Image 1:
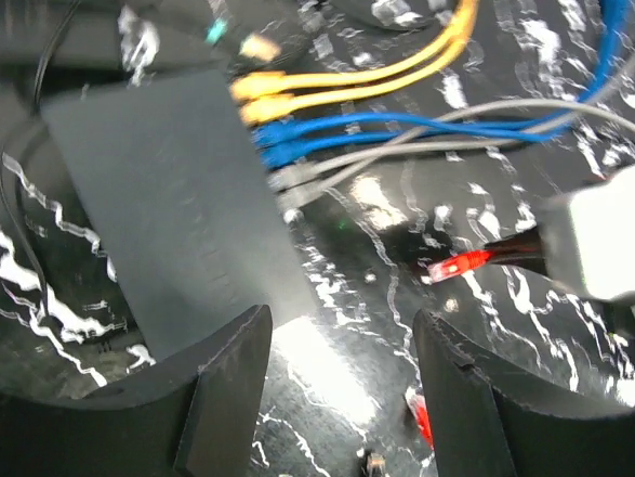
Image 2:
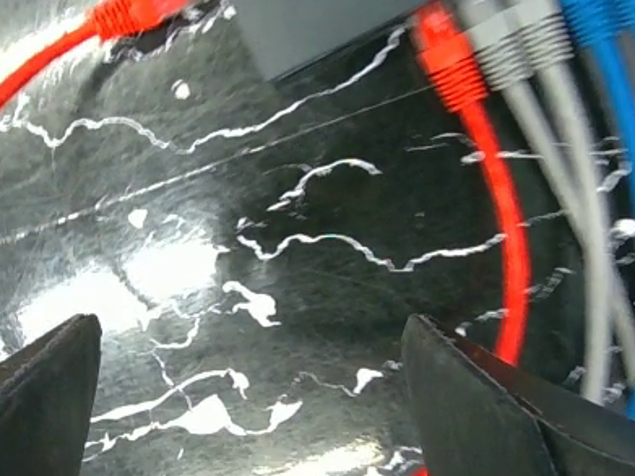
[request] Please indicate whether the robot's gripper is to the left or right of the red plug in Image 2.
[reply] right
